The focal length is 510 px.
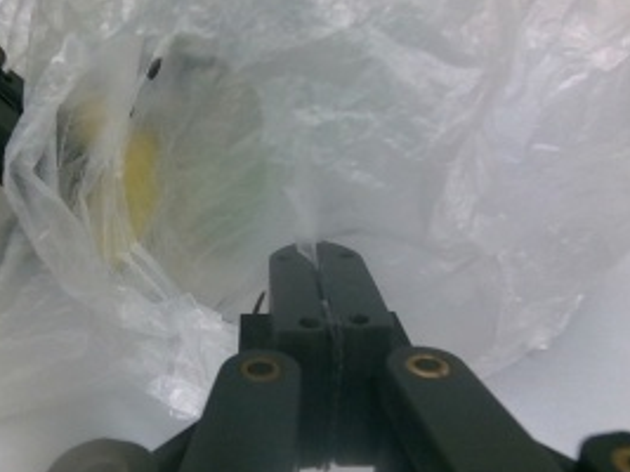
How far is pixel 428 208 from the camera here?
121 millimetres

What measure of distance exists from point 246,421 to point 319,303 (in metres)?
0.03

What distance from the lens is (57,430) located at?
0.578 ft

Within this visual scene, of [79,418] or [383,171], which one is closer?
[383,171]

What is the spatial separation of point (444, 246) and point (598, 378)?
91 mm

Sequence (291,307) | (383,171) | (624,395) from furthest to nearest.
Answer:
(624,395) → (383,171) → (291,307)

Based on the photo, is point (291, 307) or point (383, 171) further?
point (383, 171)

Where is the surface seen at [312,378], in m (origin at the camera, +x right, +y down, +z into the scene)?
(-0.001, 0.022, 0.079)

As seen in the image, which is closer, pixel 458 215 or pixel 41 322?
pixel 458 215

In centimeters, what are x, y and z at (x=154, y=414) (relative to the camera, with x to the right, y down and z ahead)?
(-5.8, 6.4, 17.8)

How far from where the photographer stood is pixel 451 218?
4.89 inches

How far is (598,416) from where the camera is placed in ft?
0.56

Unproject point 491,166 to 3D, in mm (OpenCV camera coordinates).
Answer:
(40, -16, 121)

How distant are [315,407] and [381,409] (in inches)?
0.40

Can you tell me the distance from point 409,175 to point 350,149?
0.048 feet

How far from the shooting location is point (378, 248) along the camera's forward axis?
126mm

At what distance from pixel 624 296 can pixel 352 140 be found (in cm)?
13.5

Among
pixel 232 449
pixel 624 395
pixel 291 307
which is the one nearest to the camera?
pixel 232 449

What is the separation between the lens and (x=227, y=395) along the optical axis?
0.06 m

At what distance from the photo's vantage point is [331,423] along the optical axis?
8.0cm

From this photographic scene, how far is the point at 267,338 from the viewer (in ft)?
0.27

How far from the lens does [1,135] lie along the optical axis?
163 mm

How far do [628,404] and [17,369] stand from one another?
0.685ft
